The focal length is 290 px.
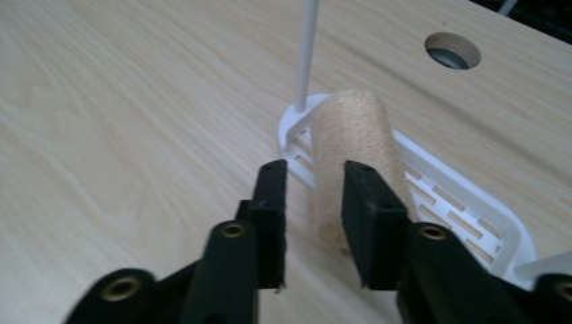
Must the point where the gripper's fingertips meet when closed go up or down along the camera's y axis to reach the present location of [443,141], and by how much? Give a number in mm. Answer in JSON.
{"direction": "up", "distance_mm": 22}

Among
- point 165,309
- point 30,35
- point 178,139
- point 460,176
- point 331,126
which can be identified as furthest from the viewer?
point 30,35

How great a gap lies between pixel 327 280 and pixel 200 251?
0.240 ft

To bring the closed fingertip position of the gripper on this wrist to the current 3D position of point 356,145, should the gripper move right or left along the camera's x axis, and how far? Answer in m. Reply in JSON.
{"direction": "right", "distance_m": 0.027}

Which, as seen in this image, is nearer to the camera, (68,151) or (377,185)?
(377,185)

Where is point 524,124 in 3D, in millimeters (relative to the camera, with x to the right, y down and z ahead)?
(182, -28, 222)

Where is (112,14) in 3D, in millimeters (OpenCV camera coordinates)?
(-160, -137, 270)

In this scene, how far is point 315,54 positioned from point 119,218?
19.4cm

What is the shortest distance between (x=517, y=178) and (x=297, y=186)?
151 mm

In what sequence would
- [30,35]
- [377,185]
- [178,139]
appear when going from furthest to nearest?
[30,35], [178,139], [377,185]

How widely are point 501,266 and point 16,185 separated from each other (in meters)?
0.290

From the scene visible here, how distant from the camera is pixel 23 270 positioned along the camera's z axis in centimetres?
15.9

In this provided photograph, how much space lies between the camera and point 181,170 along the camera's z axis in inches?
7.57

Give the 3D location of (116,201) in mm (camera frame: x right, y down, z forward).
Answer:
(-104, 25, 180)

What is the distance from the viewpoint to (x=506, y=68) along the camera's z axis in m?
0.252

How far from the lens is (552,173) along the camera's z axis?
0.659ft

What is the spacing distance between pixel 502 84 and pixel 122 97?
0.306m

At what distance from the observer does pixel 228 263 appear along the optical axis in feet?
0.198

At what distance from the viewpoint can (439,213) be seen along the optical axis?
180mm

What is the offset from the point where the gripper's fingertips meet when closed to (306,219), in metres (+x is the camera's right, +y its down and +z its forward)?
(0.004, 0.028, 0.066)

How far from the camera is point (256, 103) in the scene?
0.222 metres

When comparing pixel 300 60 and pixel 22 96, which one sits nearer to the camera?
pixel 300 60

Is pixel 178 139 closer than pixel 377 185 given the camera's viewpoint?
No

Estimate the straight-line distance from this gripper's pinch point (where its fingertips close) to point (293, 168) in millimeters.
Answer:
78

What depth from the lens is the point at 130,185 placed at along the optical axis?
186mm

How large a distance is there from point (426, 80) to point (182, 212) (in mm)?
214

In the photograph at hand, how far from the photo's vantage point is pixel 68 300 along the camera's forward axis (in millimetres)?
152
